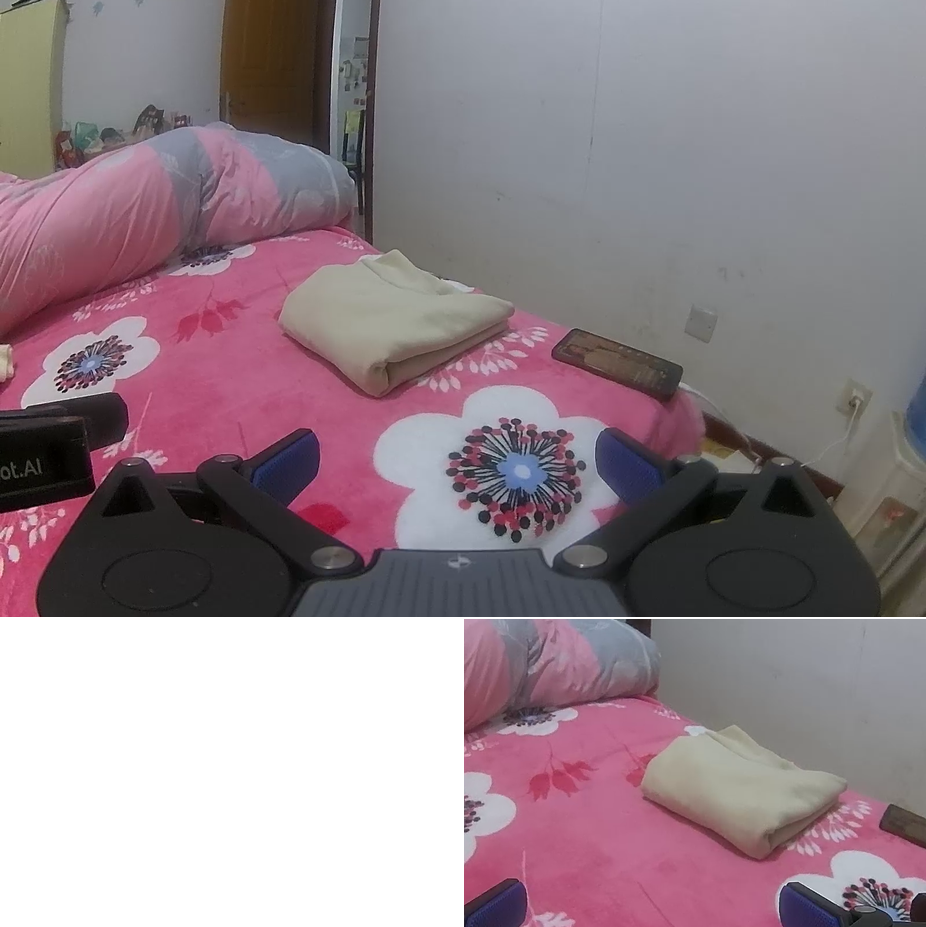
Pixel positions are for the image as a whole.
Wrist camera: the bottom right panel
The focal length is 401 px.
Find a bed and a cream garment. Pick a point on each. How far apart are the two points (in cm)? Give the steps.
Bed: pixel (599, 867), depth ≈ 44.0 cm
Cream garment: pixel (736, 793), depth ≈ 49.4 cm
Gap across the image ≈ 18.4 cm
Depth gap = 49.4 - 44.0 = 5.4 cm
Distance = sqrt(gap across the image^2 + depth gap^2) = sqrt(18.4^2 + 5.4^2) = 19.2 cm
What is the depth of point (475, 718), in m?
0.736
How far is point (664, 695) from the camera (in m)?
2.041
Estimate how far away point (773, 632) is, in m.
1.411
